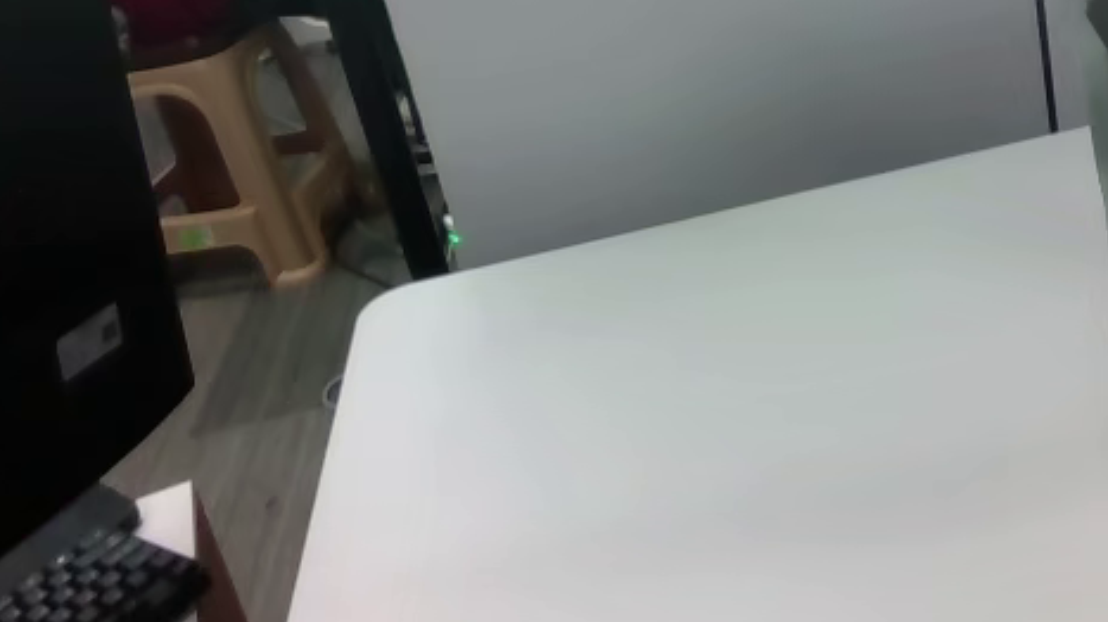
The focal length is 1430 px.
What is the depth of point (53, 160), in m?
0.824
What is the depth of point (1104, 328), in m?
0.613
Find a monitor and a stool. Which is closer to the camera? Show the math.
Monitor: pixel (29, 357), depth: about 83.5 cm
Stool: pixel (257, 212), depth: about 242.3 cm
Compare the depths: 83.5 < 242.3
Answer: monitor
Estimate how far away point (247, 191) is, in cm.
241.8
